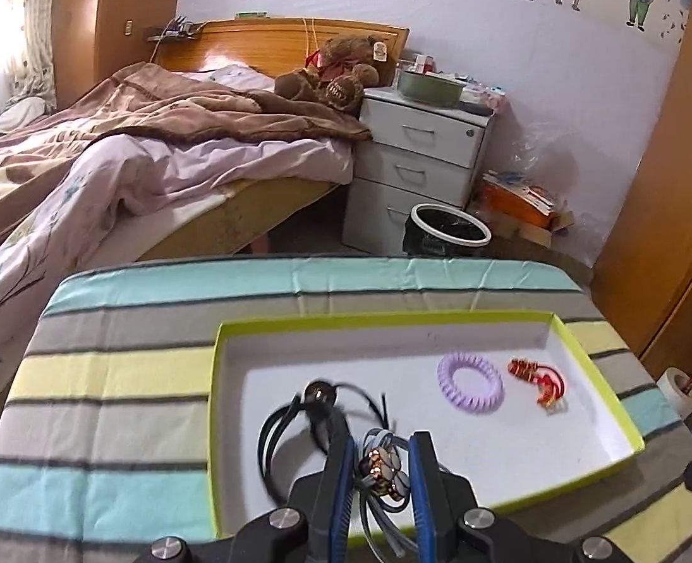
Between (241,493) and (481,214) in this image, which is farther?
(481,214)

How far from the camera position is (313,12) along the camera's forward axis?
59.91 inches

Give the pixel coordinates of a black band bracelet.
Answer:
(294, 433)

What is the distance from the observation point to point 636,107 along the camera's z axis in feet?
3.642

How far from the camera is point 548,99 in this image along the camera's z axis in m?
1.277

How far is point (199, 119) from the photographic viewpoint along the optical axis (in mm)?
887

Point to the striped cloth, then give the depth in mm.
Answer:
(104, 407), 219 mm

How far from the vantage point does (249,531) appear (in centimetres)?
6.9

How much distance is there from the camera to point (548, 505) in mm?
192

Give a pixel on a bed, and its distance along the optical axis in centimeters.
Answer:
[72,173], 50.7 centimeters

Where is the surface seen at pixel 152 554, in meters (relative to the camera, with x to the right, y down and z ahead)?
(-0.043, 0.054, 0.059)

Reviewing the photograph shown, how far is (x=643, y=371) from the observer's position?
1.011 feet

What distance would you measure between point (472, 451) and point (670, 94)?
1598 millimetres

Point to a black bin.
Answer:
(445, 230)

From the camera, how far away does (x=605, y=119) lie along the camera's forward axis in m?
1.200

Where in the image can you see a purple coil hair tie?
[471,383]

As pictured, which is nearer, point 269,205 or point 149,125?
point 149,125

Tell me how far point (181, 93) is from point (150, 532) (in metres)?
1.652

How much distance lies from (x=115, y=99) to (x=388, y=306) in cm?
183.2

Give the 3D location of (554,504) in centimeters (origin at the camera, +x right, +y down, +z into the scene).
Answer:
(13.4, 14.0, 19.3)

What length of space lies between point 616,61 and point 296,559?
68.30 inches

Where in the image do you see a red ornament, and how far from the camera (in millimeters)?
(540, 379), 274 millimeters

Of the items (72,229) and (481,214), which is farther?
(481,214)
